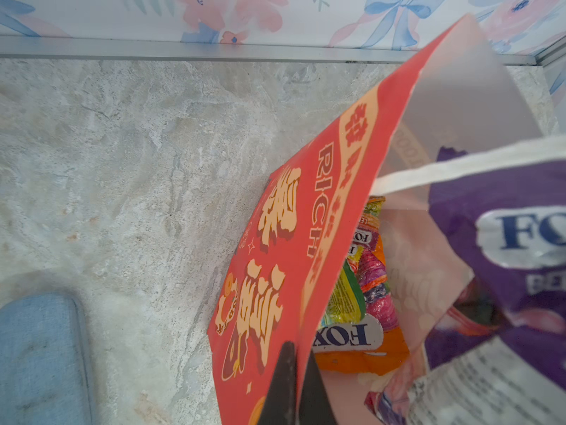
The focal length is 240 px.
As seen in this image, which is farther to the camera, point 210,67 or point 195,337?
point 210,67

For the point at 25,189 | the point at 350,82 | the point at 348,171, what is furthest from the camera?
the point at 350,82

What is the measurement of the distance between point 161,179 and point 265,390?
0.278 meters

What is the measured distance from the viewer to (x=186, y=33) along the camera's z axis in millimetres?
346

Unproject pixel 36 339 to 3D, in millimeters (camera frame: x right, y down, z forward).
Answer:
(-225, 109, 232)

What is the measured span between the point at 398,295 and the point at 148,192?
1.001 feet

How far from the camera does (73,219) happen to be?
28.3 cm

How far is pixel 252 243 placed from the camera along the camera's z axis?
0.641 ft

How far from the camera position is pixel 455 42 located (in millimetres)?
78

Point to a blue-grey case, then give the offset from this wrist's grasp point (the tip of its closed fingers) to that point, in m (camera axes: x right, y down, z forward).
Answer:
(39, 360), offset (-0.227, 0.073, 0.137)

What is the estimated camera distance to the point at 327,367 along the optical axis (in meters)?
0.226

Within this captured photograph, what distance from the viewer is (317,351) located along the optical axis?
0.747ft

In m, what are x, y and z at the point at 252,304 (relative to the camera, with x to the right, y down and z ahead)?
(-0.018, 0.053, 0.146)

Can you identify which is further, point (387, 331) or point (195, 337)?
point (195, 337)

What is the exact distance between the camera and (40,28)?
1.011ft

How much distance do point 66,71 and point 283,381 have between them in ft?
1.312

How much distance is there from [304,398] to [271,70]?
39.1cm

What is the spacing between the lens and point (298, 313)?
0.288 ft
